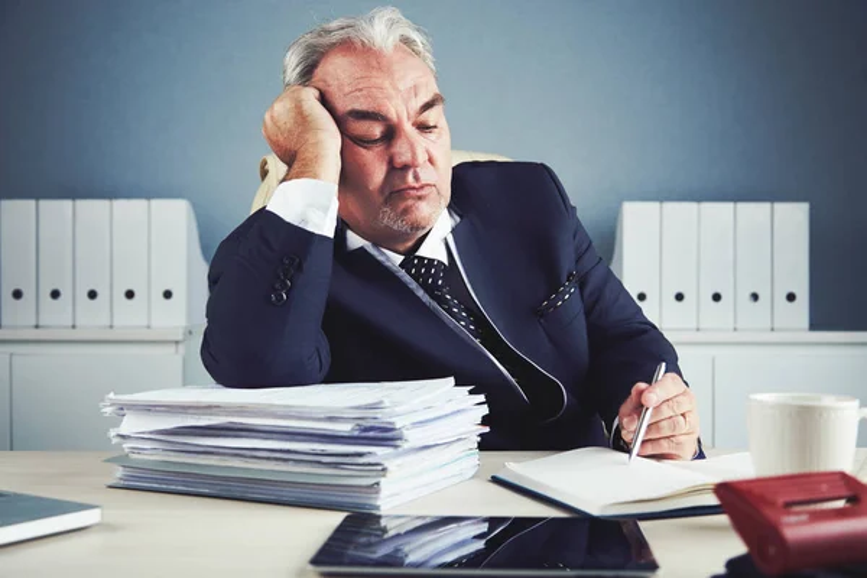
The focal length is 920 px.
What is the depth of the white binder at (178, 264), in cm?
286.1
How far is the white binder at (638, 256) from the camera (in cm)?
285.0
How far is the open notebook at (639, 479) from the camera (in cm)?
89.2
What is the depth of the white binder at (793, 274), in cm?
283.8
